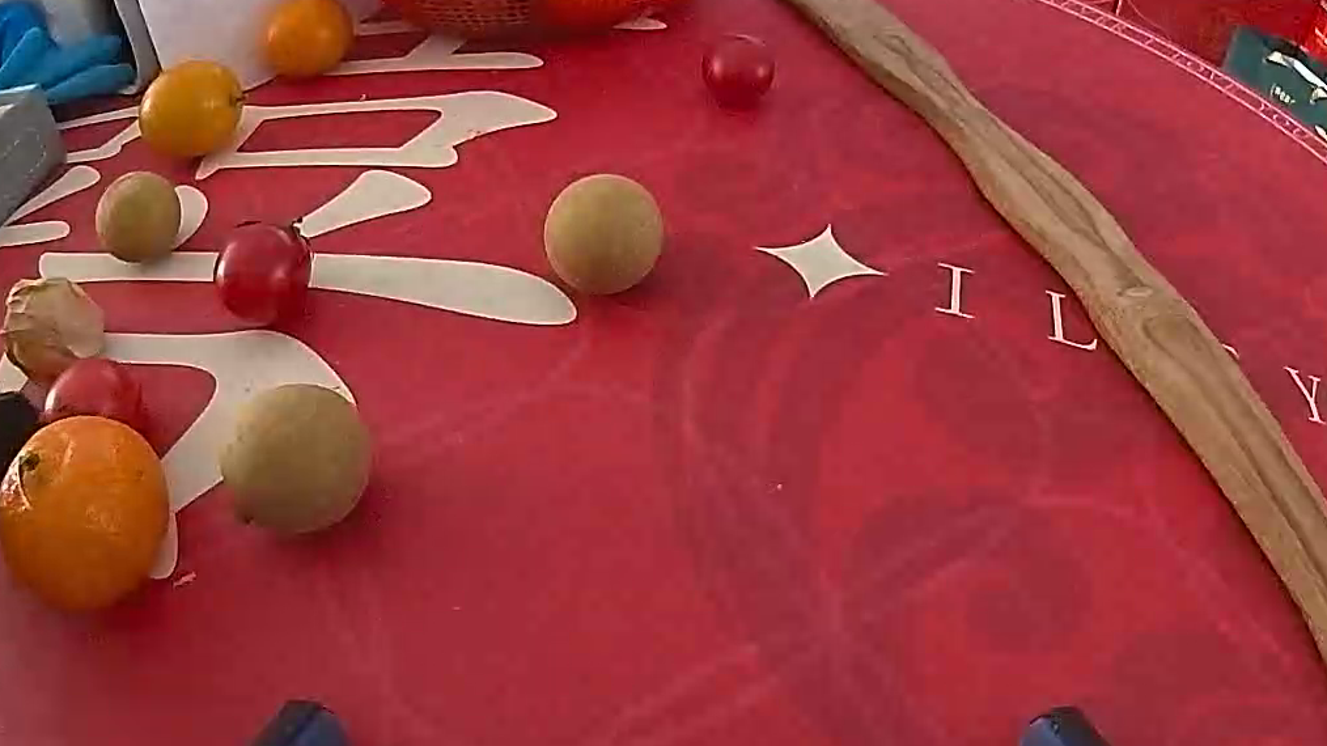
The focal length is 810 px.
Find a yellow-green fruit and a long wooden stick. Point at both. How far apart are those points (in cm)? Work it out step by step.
Yellow-green fruit: at (605, 232), depth ~ 15.5 cm
Long wooden stick: at (1149, 326), depth ~ 15.7 cm
Offset in the image plane ~ 12.1 cm
Depth offset = 15.7 - 15.5 = 0.2 cm
Total distance = sqrt(offset in the image plane**2 + depth offset**2) = sqrt(12.1**2 + 0.2**2) = 12.1 cm
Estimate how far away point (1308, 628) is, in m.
0.121
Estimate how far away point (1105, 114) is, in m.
0.238
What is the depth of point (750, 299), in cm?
17.0
